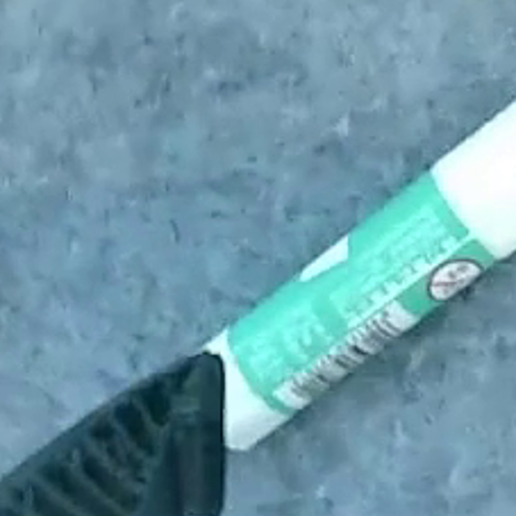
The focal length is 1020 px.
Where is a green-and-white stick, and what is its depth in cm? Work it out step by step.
Position in the image: (403, 278)
Opposite edges: (352, 227), (422, 320)
Size in the image = √((422 − 352)² + (320 − 227)²) = 116 px
True size ≈ 2.0 cm
Depth = focal length × true size ÷ size in the image = 1020 × 2.0 ÷ 116 = 17.6 cm
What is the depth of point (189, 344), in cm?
20.7
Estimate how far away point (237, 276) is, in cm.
20.5
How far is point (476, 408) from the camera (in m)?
0.180
